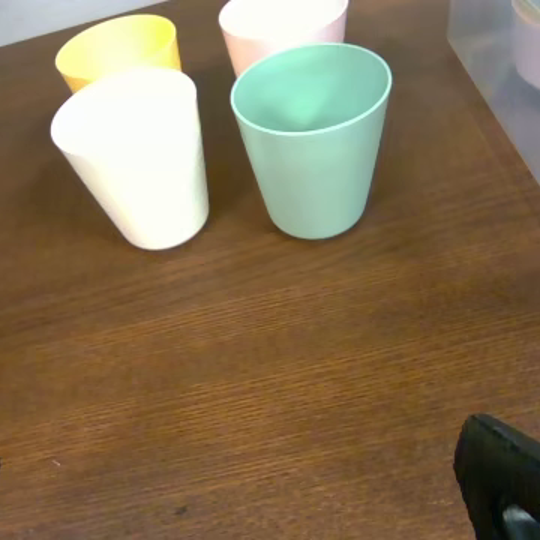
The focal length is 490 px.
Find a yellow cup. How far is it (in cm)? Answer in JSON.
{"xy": [129, 42], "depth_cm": 32.7}
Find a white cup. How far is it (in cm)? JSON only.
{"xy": [126, 128], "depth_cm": 28.1}
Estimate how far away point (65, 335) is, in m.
0.274
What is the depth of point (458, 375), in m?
0.218
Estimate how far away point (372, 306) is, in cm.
24.8
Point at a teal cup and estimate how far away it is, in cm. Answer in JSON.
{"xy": [309, 96], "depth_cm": 27.2}
